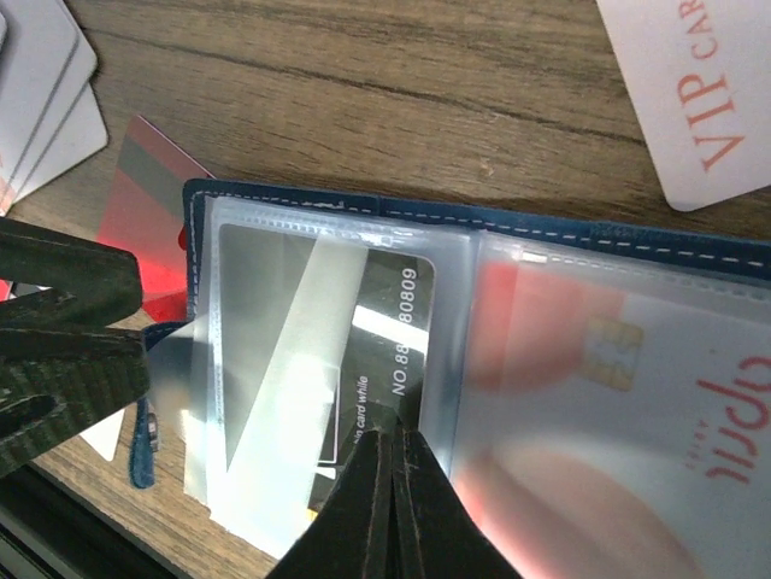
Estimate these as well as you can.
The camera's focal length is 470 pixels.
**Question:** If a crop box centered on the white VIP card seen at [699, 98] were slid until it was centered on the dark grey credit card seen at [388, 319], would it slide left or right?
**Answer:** left

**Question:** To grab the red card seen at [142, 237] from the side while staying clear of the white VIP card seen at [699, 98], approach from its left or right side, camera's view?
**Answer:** left

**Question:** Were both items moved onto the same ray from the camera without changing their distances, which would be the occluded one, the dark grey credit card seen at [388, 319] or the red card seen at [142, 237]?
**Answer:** the red card

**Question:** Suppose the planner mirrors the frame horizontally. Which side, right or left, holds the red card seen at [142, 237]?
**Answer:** right

